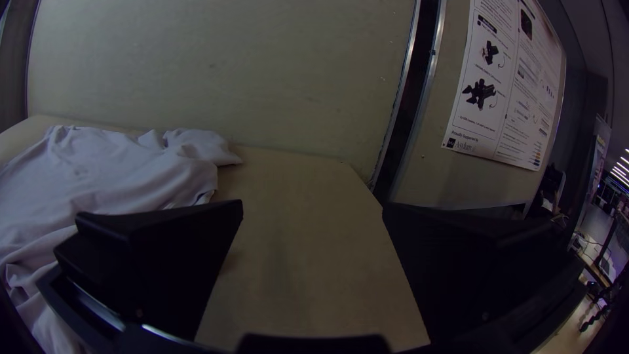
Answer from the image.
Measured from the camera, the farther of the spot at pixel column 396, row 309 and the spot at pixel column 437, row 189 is the spot at pixel column 437, row 189.
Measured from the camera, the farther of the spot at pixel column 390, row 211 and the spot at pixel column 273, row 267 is the spot at pixel column 273, row 267.
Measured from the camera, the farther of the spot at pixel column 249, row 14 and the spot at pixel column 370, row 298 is the spot at pixel column 249, row 14.
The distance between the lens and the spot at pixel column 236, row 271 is 201 mm.
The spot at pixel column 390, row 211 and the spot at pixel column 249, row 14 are 532 mm apart.
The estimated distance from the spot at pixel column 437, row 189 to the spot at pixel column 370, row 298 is 659 mm.
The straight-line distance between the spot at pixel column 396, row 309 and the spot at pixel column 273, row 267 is 145 mm.
